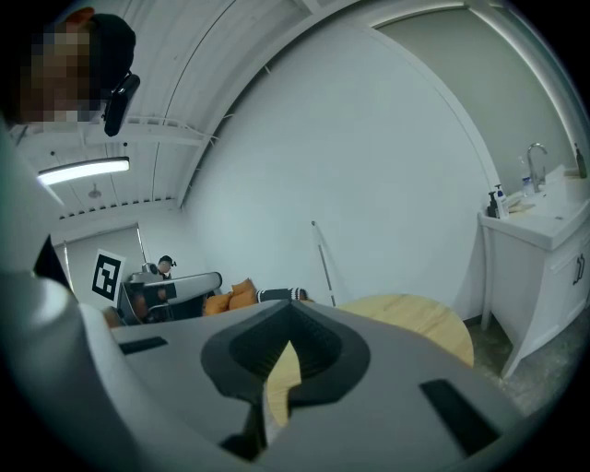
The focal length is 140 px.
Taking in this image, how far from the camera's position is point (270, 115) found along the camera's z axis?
1.022 m

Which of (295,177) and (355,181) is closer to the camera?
(355,181)

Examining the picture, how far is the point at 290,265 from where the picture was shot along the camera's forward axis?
1.216 metres

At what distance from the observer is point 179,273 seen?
2281 millimetres

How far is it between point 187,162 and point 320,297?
2.717 metres

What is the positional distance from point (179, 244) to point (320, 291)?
3.006 m

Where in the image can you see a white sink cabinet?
(540, 268)

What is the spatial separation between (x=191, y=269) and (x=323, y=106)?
3290mm

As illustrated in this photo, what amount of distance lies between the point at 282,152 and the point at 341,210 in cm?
66.8

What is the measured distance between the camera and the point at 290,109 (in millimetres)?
905

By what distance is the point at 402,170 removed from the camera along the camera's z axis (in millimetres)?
626

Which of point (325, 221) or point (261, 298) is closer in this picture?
point (325, 221)

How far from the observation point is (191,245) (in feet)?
8.599

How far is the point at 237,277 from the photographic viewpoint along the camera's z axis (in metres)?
1.803

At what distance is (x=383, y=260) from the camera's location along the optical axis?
2.567 ft

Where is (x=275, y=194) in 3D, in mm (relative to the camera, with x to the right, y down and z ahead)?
(-165, -332, 1161)

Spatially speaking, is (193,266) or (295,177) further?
(193,266)

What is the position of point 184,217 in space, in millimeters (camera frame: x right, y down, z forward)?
(-2550, -390, 2754)
